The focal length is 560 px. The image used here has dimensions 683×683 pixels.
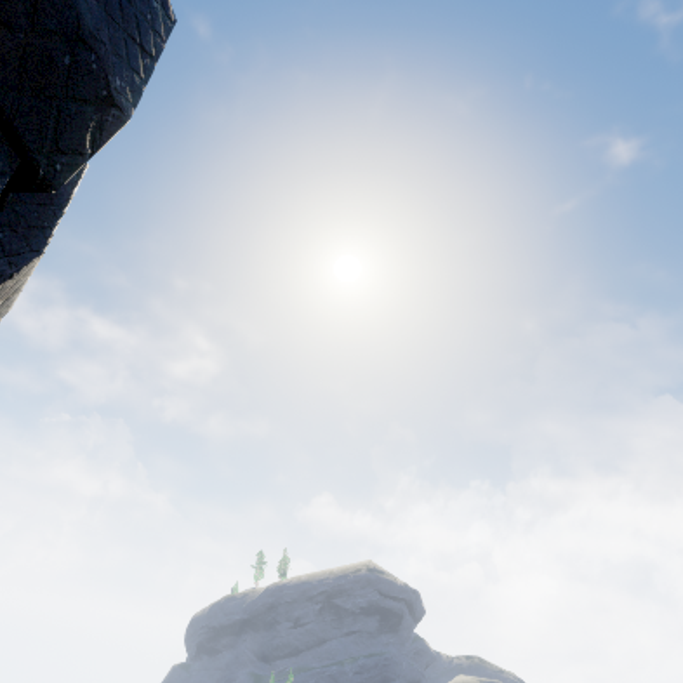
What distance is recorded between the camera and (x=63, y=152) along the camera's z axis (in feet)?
9.30

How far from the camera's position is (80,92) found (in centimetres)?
279

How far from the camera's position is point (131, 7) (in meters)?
3.10

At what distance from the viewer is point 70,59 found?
105 inches

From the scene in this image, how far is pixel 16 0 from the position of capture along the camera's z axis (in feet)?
7.51

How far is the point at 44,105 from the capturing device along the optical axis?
2620 mm

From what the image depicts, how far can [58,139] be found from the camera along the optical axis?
2.77m

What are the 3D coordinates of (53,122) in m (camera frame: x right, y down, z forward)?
(-1.55, -1.17, 2.70)

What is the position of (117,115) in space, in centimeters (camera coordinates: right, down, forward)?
(-136, -136, 308)

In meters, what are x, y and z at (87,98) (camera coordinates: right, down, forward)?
(-1.43, -1.36, 2.84)

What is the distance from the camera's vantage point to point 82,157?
9.73 ft

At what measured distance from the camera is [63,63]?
2628mm
